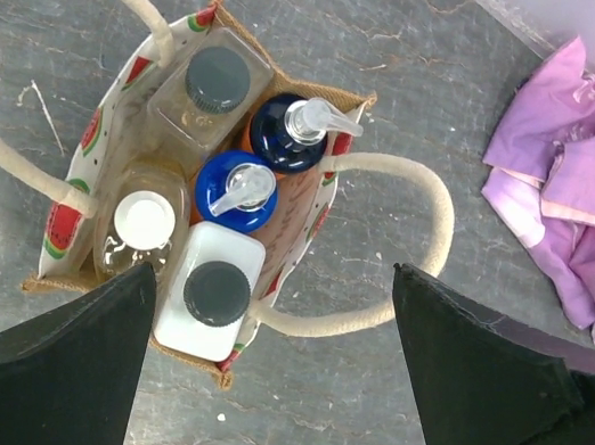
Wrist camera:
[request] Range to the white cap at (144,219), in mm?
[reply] The depth is 217 millimeters.
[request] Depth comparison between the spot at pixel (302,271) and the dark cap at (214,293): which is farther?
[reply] The spot at pixel (302,271) lies farther out.
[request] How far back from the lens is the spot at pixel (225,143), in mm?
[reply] Roughly 304 millimeters.
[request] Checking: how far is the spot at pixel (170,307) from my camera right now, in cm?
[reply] Its depth is about 24.5 centimeters.
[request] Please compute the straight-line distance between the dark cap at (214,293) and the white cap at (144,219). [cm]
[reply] Close to 5.4 centimeters.
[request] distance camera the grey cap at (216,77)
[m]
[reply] Roughly 0.243 meters.
